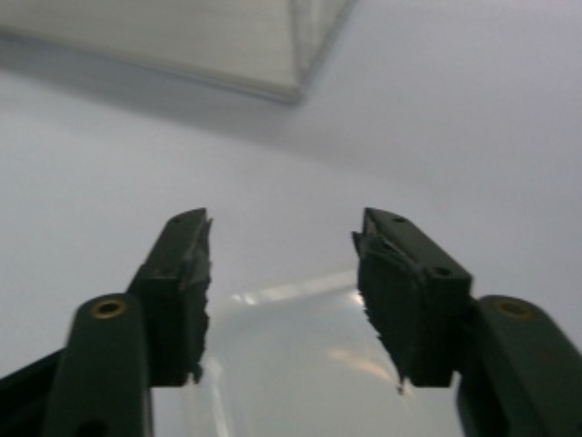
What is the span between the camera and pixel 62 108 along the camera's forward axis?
0.32 meters

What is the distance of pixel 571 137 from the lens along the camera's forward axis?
0.26 meters

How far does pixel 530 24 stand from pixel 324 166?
195 millimetres

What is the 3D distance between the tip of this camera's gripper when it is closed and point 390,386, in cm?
12.8

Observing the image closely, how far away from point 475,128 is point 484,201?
56 mm

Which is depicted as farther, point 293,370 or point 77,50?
point 77,50

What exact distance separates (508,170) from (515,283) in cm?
7.3

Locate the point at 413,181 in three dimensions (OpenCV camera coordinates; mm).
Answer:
(76, -23, 256)

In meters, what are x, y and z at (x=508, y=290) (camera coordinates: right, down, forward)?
(0.113, 0.038, 0.219)

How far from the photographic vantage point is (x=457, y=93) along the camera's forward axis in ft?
0.94

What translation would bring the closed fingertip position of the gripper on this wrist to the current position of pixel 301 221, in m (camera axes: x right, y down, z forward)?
(0.008, -0.005, 0.136)

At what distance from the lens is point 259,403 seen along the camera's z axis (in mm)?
201

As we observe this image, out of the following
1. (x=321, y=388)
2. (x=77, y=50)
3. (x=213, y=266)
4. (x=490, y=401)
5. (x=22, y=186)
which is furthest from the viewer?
(x=77, y=50)

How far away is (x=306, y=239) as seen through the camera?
0.797 ft

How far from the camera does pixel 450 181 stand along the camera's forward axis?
0.25 meters

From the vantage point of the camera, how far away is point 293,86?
28.3cm

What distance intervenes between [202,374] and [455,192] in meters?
0.18

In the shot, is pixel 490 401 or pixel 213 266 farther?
pixel 213 266

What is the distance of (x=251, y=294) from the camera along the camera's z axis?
0.23 m

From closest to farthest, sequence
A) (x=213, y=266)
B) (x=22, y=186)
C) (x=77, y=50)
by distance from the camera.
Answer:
(x=213, y=266)
(x=22, y=186)
(x=77, y=50)

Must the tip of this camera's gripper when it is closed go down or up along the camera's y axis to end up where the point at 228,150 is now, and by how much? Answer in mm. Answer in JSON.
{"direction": "up", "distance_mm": 55}

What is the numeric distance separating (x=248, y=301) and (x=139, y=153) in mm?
144

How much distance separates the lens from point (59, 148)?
0.974ft

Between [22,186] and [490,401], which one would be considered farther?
[22,186]

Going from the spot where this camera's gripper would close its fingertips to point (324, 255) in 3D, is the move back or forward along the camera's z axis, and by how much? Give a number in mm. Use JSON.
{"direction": "forward", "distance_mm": 124}

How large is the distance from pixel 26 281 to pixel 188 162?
0.13 meters

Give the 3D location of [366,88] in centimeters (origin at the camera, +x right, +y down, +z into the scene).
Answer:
(5.5, -9.6, 29.6)
